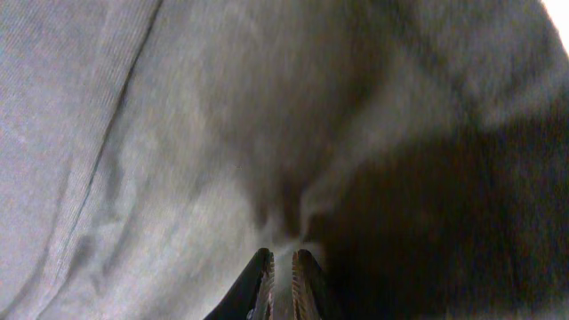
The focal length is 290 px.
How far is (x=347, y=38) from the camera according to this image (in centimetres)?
6.6

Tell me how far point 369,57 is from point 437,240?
5.6cm

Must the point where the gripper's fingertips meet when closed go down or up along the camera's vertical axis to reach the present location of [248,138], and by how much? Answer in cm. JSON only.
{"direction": "up", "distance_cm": 4.1}

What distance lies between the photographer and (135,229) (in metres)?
0.12

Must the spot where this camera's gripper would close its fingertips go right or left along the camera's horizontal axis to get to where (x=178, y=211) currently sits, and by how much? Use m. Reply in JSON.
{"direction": "left", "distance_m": 0.038}

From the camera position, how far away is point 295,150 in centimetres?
8.4

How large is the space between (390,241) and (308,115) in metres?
0.05

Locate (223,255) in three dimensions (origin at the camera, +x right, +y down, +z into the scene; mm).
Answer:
(-23, 38, 113)

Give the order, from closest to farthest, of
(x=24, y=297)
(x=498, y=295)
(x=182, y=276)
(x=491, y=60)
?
1. (x=491, y=60)
2. (x=498, y=295)
3. (x=182, y=276)
4. (x=24, y=297)

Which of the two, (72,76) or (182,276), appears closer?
(72,76)

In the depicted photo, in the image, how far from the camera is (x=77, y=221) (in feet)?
0.43

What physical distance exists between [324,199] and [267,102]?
3.4 cm

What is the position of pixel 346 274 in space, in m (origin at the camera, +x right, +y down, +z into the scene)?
(0.022, 0.040, 0.099)

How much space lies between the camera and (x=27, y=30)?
0.08 metres

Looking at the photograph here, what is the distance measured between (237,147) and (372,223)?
0.154 ft

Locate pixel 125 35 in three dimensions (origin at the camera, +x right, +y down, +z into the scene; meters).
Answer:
(-0.042, -0.033, 0.076)

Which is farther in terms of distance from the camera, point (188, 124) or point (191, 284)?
point (191, 284)

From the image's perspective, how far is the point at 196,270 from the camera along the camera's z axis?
0.400ft

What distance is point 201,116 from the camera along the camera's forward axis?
0.281 feet

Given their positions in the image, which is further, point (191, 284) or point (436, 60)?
point (191, 284)

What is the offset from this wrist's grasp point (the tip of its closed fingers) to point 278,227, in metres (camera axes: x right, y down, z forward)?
(-0.001, -0.012, 0.004)

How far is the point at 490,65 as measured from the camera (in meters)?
0.06

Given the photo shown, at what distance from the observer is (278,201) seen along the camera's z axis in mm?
94

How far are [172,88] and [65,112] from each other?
4.7cm

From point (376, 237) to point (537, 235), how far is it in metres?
0.04

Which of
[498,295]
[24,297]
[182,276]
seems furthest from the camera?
[24,297]

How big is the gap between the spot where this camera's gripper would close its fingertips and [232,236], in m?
0.02
